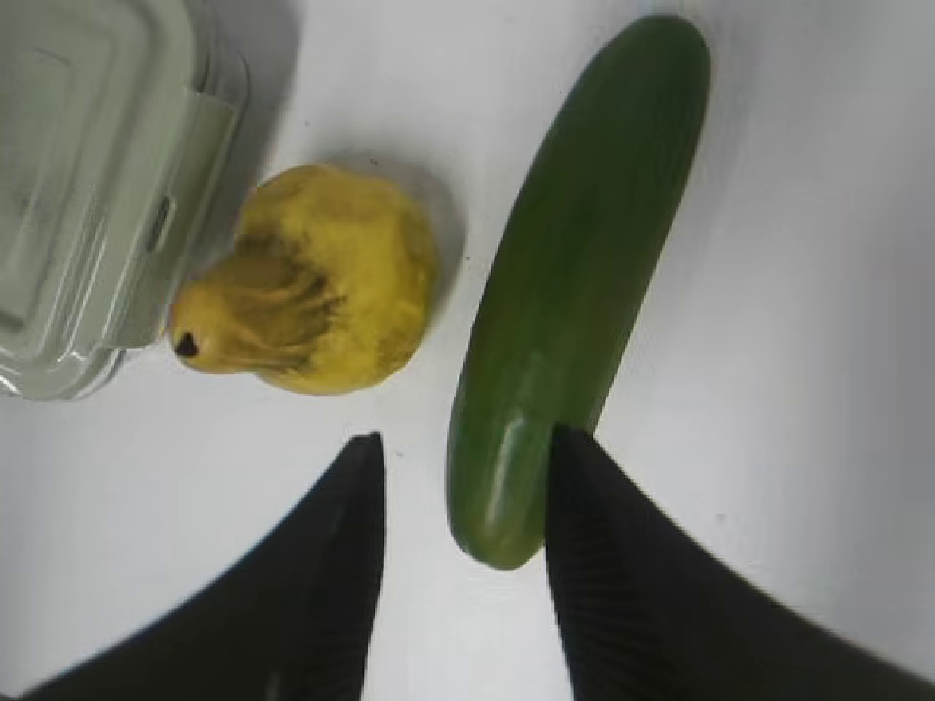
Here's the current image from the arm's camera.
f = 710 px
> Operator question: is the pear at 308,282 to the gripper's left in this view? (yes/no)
yes
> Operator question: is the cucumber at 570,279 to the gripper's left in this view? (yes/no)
no
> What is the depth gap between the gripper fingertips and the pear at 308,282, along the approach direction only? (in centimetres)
8.7 centimetres
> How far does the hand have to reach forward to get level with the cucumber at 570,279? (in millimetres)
96 millimetres
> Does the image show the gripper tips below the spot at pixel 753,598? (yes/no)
no
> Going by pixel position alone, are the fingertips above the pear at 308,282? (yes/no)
no
